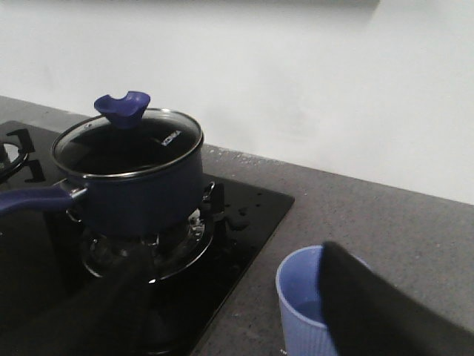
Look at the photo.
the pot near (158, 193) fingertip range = 28.9 cm
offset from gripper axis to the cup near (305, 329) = right: 5.0 cm; down: 14.2 cm
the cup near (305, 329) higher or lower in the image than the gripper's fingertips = lower
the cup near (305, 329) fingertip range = 19.4 cm
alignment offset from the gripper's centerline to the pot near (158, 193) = left: 8.7 cm; down: 9.1 cm
